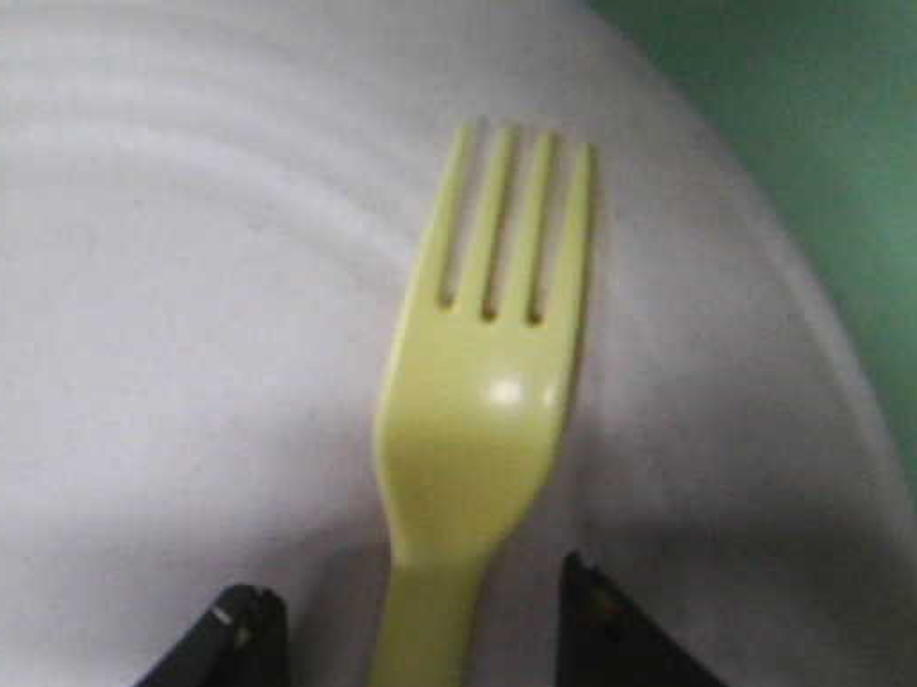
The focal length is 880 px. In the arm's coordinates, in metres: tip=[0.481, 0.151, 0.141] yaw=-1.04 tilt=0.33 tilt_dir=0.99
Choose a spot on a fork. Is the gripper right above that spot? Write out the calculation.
Fork: pixel (459, 498)
Where the gripper would land: (426, 638)
Error right in the image ~ 0.006 m
Error up in the image ~ 0.020 m
Image right, in the arm's axes = (cos(yaw), sin(yaw)) = (cos(-1.04), sin(-1.04)) = (0.506, -0.862)
Image up, in the arm's axes = (-sin(yaw), cos(yaw)) = (0.862, 0.506)
Move = error right * image right + error up * image up = 0.006 * (0.506, -0.862) + 0.020 * (0.862, 0.506) = (0.020, 0.005) m
Target = tip + move = (0.481, 0.151) + (0.020, 0.005) = (0.501, 0.156) m
Distance to move = sqrt(0.020**2 + 0.005**2) = 0.021 m
Lined up (within 0.02 m)? 0.021 >= 0.02, so no
